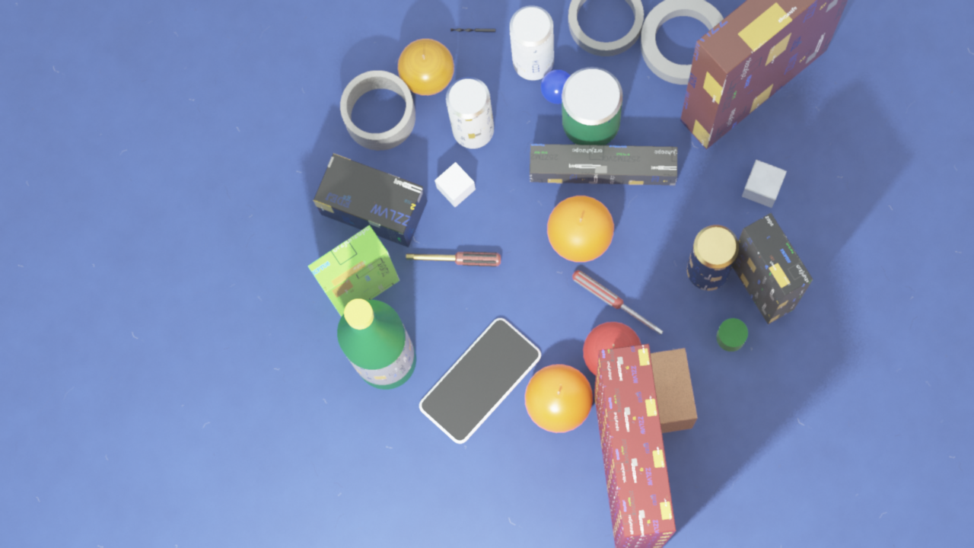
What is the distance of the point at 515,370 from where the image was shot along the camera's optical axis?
2.174 metres

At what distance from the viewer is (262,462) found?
2171 mm

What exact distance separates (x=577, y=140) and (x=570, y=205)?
0.106 metres

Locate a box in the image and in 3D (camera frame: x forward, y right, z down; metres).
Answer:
(633,448), at (1.834, 0.153, 0.183)

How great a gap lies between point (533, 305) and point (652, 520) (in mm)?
453

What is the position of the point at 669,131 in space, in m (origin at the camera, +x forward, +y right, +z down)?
(2.240, 0.233, -0.182)

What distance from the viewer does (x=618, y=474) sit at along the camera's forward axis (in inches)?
72.01

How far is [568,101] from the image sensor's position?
2.140 meters

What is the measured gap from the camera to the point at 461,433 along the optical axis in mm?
2160

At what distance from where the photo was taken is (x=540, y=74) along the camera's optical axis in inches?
88.23

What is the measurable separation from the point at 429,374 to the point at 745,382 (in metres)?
0.391

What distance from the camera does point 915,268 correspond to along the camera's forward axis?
2187 millimetres

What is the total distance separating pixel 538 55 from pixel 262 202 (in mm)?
400

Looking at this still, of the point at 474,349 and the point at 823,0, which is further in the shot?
the point at 474,349

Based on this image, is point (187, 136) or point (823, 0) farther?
point (187, 136)

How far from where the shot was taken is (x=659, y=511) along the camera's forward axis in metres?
1.819

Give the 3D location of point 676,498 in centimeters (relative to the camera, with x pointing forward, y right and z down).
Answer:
(213.9, 23.2, 27.3)

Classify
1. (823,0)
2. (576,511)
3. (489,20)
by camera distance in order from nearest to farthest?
(823,0) → (576,511) → (489,20)
